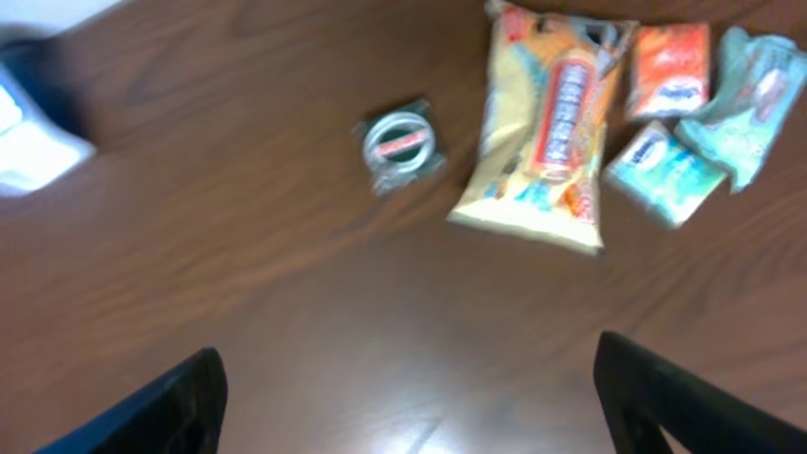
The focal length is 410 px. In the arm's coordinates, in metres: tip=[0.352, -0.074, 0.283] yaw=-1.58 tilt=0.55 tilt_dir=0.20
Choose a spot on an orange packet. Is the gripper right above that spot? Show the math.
Orange packet: at (668, 63)
Spot straight below the gripper: (441, 297)
Gap right in the image ≈ 0.195 m
Gap up in the image ≈ 0.202 m
Image right, in the arm's axes = (cos(yaw), sin(yaw)) = (cos(-1.58), sin(-1.58)) = (-0.009, -1.000)
Image up, in the arm's axes = (-sin(yaw), cos(yaw)) = (1.000, -0.009)
Move = gap right × image right + gap up × image up = 0.195 × (-0.009, -1.000) + 0.202 × (1.000, -0.009) = (0.200, -0.197) m
New position = tip + move = (0.352, -0.074) + (0.200, -0.197) = (0.552, -0.271) m
Distance to move = √(0.200² + (-0.197)²) = 0.281 m
Lined up (within 0.02 m)? 0.281 ≥ 0.02, so no
